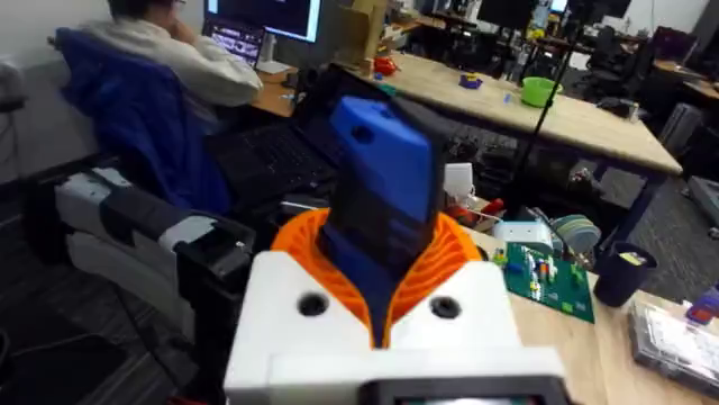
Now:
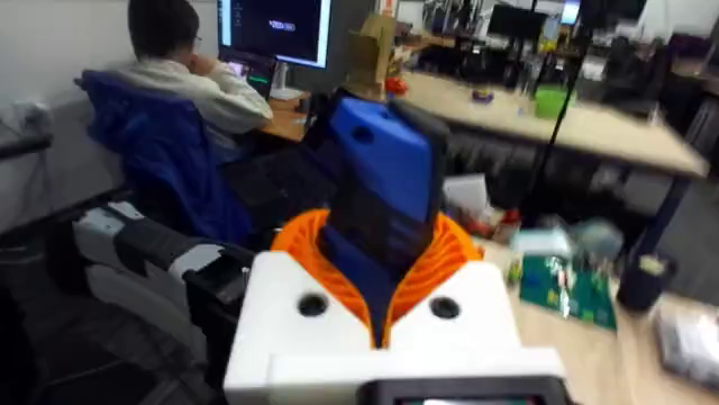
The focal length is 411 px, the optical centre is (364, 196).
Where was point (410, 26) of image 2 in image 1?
[401, 4]
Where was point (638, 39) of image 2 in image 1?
[624, 31]
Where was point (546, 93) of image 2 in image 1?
[533, 80]
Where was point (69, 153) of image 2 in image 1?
[39, 116]
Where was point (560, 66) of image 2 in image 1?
[547, 54]
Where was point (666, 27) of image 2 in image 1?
[651, 20]
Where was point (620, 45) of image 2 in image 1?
[607, 35]
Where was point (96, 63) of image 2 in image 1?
[71, 22]
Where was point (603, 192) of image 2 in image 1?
[582, 183]
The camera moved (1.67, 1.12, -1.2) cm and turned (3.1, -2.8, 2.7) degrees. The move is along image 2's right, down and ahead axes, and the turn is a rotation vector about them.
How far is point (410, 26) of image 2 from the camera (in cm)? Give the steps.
Same point in image 1: (401, 4)
Lens distortion: small
Corrected for the turn = (401, 4) rotated by (-3.1, 2.8, -2.7) degrees = (412, 28)
Shift in x = 412 − 410 = 2 px, too small to triangulate
Estimated depth ≈ 454.1 cm
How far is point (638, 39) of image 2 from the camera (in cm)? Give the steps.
Same point in image 1: (624, 31)
Lens distortion: small
Corrected for the turn = (624, 31) rotated by (-3.1, 2.8, -2.7) degrees = (639, 39)
Shift in x = 639 − 638 = 1 px, too small to triangulate
Estimated depth ≈ 537.1 cm
